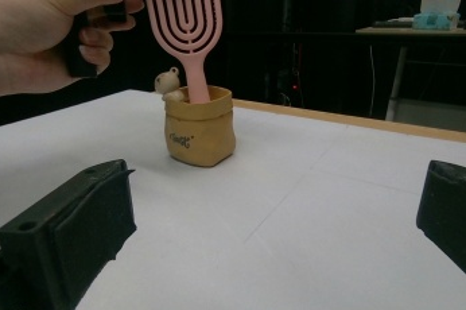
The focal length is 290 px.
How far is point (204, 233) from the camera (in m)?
0.236
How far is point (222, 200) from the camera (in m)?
0.277
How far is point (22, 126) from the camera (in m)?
0.480
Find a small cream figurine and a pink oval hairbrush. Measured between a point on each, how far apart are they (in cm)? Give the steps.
Small cream figurine: at (166, 84), depth ≈ 31.1 cm
Pink oval hairbrush: at (186, 20), depth ≈ 30.5 cm
Difference in the image plane ≈ 6.9 cm
Depth difference = 31.1 − 30.5 = 0.6 cm
Distance = √(difference in the image plane² + depth difference²) = √(6.9² + 0.6²) = 6.9 cm
